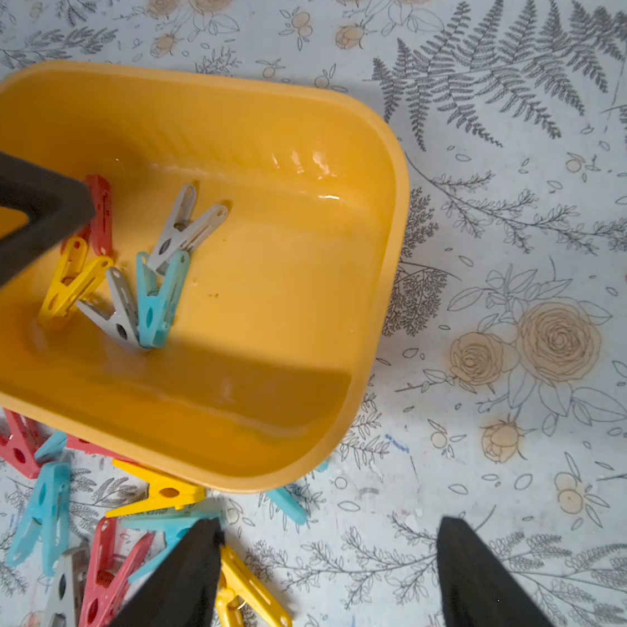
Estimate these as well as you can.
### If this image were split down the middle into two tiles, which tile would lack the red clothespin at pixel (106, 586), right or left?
right

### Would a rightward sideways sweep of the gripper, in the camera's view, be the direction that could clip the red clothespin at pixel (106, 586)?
no

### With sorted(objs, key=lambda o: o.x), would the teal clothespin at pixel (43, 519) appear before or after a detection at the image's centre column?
before

